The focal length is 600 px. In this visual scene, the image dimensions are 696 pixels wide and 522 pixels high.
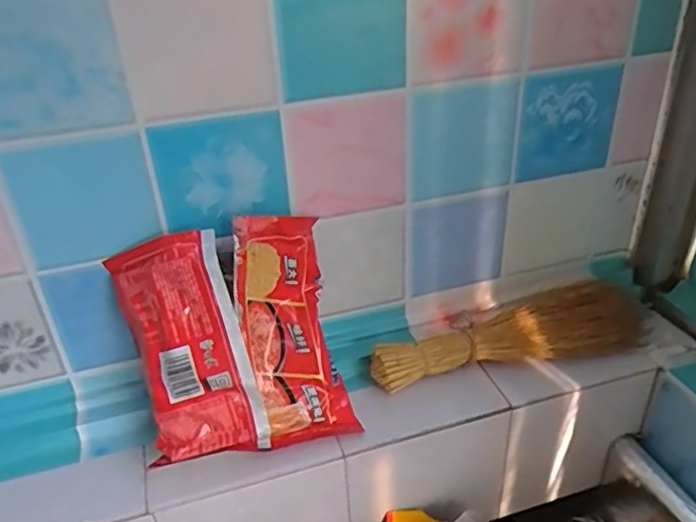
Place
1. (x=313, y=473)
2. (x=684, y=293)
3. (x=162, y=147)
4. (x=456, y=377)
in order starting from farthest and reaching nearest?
(x=684, y=293) > (x=456, y=377) > (x=313, y=473) > (x=162, y=147)

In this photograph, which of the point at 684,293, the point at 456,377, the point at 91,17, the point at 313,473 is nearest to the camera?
the point at 91,17

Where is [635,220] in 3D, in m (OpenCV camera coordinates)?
(0.287, -0.040, 0.603)

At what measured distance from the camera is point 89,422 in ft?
1.636

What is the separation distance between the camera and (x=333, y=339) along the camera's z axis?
56.2 cm

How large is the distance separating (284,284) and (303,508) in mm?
186

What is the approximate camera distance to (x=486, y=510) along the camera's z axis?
57.2 centimetres

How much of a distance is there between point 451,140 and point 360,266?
135 millimetres

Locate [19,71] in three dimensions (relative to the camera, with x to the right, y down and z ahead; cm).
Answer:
(-21.7, -12.5, 39.8)

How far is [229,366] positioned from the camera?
45.2 cm

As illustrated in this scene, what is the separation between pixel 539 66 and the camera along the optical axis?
489mm

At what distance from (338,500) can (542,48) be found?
406 millimetres

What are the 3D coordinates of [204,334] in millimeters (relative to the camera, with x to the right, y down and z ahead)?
(-107, 55, 451)

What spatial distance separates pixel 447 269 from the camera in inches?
22.37

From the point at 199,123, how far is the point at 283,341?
178 mm

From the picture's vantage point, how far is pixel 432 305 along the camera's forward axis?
0.581 metres

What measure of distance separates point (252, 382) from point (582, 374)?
0.959ft

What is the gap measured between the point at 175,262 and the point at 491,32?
296mm

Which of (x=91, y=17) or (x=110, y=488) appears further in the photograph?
(x=110, y=488)

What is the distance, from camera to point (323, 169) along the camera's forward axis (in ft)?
1.555

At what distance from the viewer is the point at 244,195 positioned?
469 millimetres

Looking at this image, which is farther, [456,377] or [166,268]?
[456,377]

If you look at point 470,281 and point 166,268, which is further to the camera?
point 470,281
